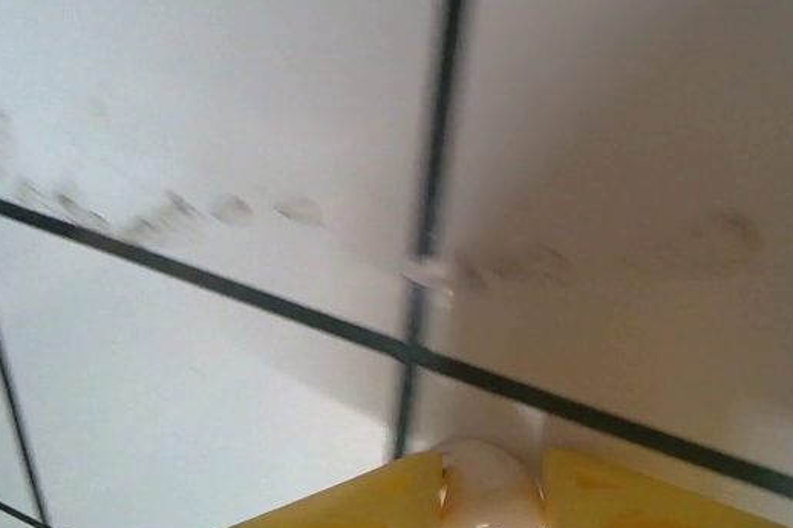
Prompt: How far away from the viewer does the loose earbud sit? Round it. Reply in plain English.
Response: Measured from the camera, the loose earbud is 9 cm away.

